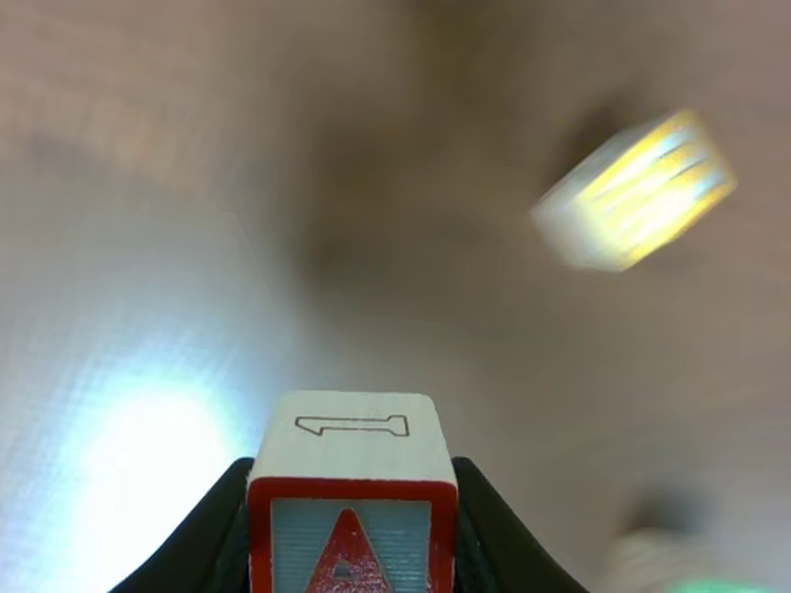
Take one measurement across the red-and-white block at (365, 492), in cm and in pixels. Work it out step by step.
True size ~ 2.9 cm
Opposite edges: (248, 492), (457, 492)
Apparent size = 457 - 248 = 209 px
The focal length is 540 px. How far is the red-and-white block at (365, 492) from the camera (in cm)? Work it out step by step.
Depth = focal length * true size / apparent size = 540 * 2.9 / 209 = 7.5 cm
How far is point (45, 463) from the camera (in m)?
0.186
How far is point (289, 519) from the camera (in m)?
0.073
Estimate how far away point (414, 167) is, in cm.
19.2
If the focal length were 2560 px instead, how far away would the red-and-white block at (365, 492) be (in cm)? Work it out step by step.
Depth = focal length * true size / apparent size = 2560 * 2.9 / 209 = 35.5 cm
